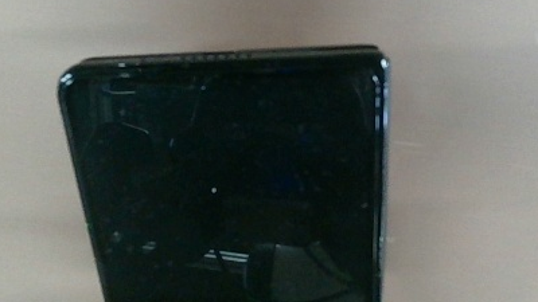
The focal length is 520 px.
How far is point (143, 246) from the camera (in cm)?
12.7
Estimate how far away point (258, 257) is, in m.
0.13
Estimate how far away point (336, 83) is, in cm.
10.9
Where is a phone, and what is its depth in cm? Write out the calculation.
Location: (229, 168)
Opposite edges: (94, 253), (381, 253)
Size in pixels = 381 - 94 = 287 px
Actual size ~ 7.0 cm
Depth = focal length * actual size / size in pixels = 520 * 7.0 / 287 = 12.7 cm
